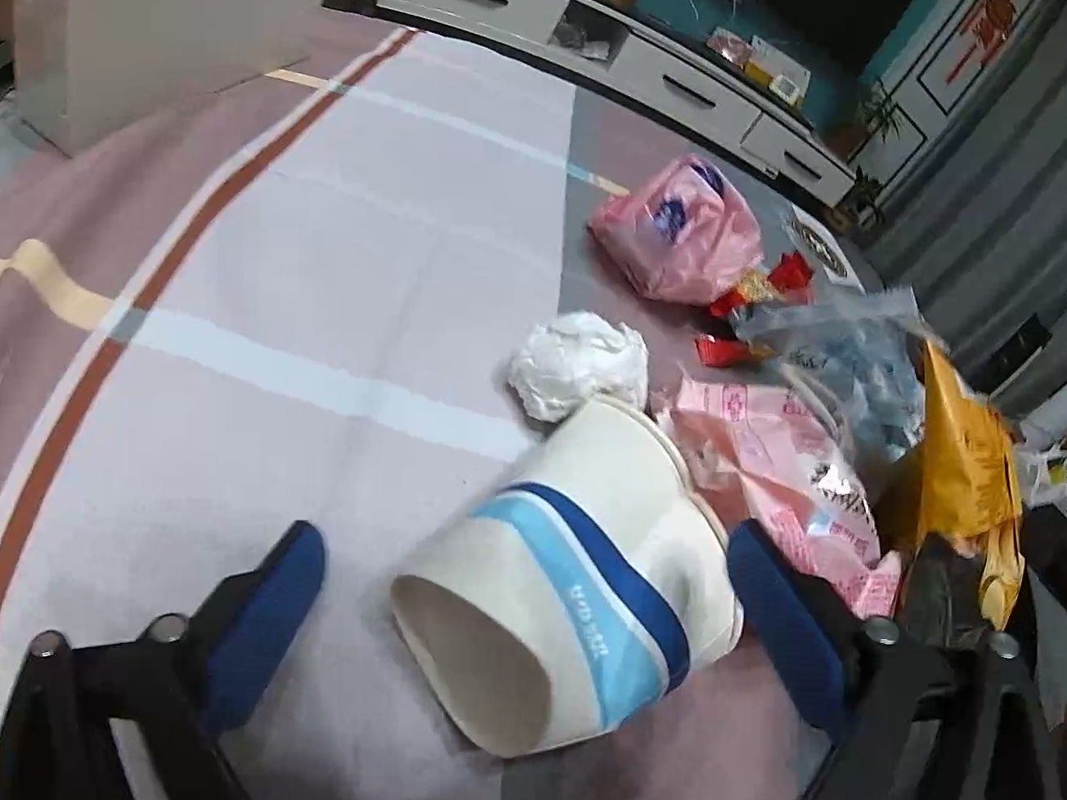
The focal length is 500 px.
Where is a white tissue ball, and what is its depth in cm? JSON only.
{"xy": [575, 362], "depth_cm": 16.3}
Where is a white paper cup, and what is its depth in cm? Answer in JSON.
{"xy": [584, 577], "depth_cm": 10.6}
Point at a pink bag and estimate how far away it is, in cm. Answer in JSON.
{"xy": [672, 234], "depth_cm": 21.6}
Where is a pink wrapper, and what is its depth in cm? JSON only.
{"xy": [778, 465], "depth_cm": 14.8}
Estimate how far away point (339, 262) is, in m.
0.183
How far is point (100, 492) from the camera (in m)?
0.102
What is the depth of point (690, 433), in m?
0.159
